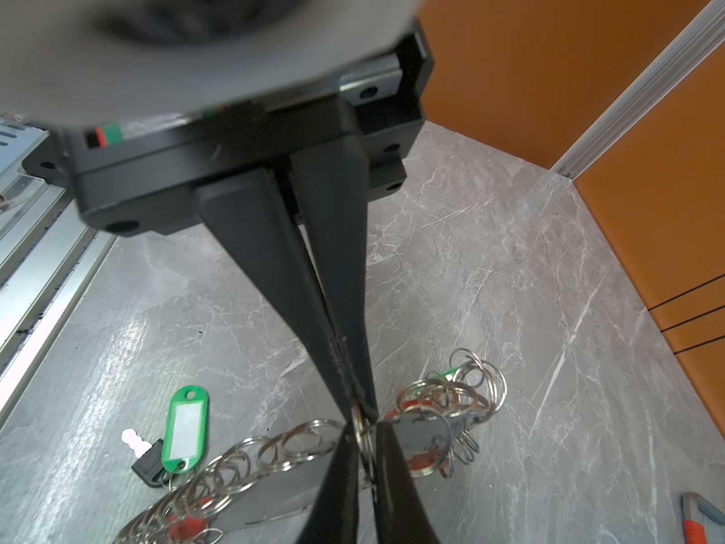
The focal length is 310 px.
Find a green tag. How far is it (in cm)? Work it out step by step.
Location: (187, 409)
Opposite edges: (166, 427), (205, 432)
Span in pixels = √((205 − 166)² + (432 − 427)²) = 39 px
Physical span ≈ 2.4 cm
Distance = focal length × physical span / span in pixels = 310 × 2.4 / 39 = 19.1 cm
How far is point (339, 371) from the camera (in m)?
0.090
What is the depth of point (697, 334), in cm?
46.4
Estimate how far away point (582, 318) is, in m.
0.415
